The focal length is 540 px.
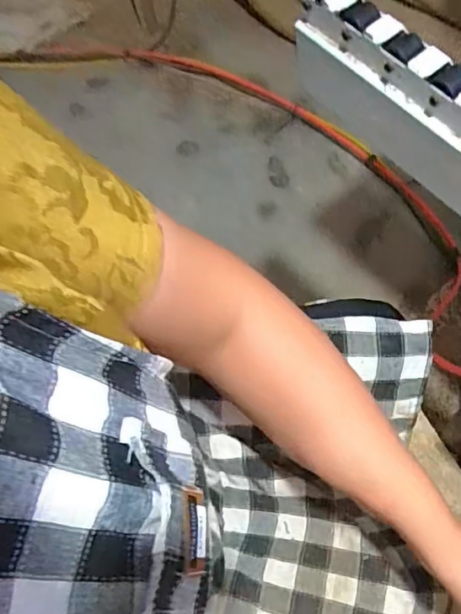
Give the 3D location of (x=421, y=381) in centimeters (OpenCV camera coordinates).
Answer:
(19.0, 7.5, 50.5)

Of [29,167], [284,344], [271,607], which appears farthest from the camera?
[271,607]

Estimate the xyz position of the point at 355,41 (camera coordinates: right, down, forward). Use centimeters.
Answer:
(10.8, -21.7, 46.3)

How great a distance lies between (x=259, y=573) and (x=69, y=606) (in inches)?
10.18

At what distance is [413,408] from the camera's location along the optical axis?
0.516 m

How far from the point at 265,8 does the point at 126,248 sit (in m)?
1.948

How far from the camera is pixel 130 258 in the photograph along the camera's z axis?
0.285 meters

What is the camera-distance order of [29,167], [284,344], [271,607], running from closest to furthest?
[29,167]
[284,344]
[271,607]

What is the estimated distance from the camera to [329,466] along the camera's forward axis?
0.354 m

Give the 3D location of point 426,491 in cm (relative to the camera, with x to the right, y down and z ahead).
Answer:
(13.2, 12.3, 33.4)

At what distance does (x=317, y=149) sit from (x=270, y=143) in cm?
15.4

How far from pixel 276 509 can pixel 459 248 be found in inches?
42.21

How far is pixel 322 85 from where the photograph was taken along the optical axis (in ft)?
1.802

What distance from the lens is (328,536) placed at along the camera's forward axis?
47.6 cm

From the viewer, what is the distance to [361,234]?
1470mm

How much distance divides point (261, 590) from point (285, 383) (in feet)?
0.704

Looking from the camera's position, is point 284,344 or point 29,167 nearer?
point 29,167

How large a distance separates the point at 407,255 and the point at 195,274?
3.861ft

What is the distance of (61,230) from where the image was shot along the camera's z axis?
0.837 ft

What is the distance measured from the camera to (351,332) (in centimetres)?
48.6

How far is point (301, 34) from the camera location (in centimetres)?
51.7

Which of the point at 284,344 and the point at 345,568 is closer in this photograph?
the point at 284,344
